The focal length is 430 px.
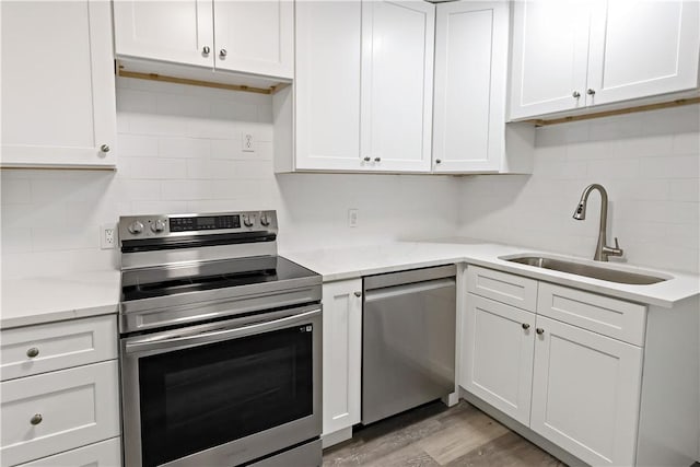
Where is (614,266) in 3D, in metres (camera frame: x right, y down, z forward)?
(1.33, 0.17, 2.14)

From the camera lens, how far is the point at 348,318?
79.0 inches

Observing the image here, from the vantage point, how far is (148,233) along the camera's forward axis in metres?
1.98

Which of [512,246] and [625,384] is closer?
[625,384]

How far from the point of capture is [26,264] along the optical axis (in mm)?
1823

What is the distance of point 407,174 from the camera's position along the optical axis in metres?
2.78

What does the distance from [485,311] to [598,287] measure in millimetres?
654

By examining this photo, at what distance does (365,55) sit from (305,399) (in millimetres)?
1741

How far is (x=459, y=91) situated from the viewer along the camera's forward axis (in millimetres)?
2496

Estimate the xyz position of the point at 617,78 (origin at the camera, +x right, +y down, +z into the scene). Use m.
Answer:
(1.21, -0.71, 1.93)

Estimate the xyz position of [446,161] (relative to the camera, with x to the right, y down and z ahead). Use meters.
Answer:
(0.58, -0.43, 2.55)

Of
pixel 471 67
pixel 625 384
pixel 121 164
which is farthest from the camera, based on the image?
pixel 471 67

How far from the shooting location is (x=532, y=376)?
2.03 m

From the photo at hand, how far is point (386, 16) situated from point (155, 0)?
3.80ft

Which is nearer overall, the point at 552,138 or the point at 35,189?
the point at 35,189

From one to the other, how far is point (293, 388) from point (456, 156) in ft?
5.21

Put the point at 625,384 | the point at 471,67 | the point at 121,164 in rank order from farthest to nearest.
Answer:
the point at 471,67 → the point at 121,164 → the point at 625,384

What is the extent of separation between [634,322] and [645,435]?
0.47 meters

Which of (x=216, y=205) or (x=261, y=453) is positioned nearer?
(x=261, y=453)

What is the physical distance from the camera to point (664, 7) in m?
1.77

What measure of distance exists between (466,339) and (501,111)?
1319 mm

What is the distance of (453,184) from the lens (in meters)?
3.12

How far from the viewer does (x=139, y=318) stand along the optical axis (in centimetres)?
148
